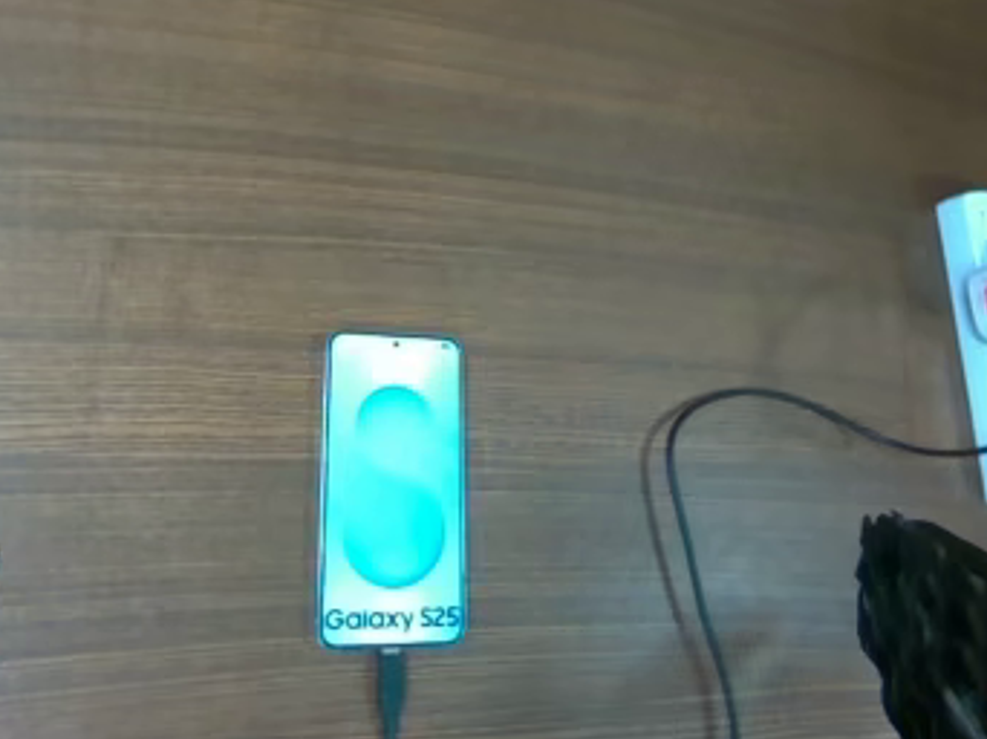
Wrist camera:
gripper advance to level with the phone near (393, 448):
293 millimetres
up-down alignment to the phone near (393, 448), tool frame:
225 millimetres down
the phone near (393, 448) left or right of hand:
Left
